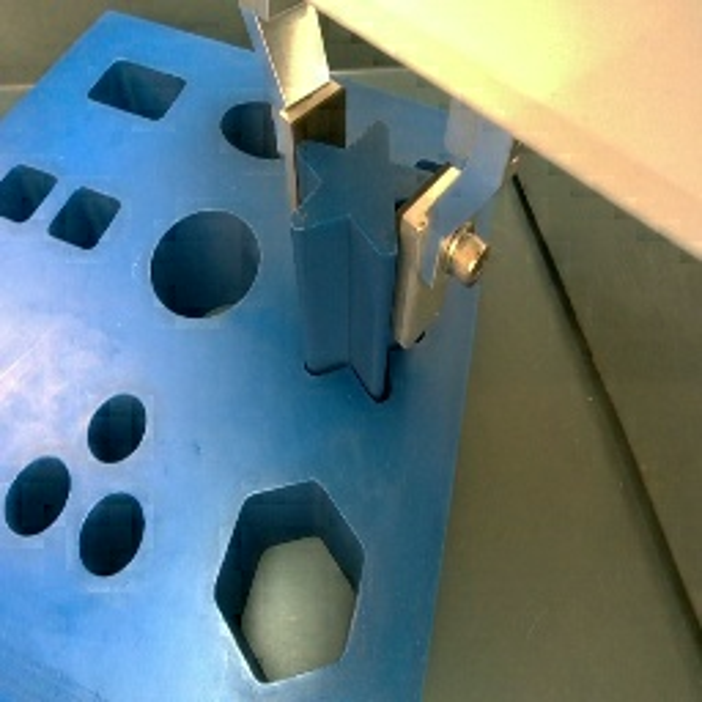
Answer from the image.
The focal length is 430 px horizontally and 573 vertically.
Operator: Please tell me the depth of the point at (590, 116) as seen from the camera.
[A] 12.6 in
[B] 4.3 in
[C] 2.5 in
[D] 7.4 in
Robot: [C] 2.5 in
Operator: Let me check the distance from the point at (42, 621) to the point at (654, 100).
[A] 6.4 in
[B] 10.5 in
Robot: [A] 6.4 in
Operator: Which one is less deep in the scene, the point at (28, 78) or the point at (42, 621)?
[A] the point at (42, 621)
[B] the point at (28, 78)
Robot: [A] the point at (42, 621)
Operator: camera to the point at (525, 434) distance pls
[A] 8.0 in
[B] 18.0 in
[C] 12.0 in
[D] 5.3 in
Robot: [A] 8.0 in
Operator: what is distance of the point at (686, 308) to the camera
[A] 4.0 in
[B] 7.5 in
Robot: [B] 7.5 in
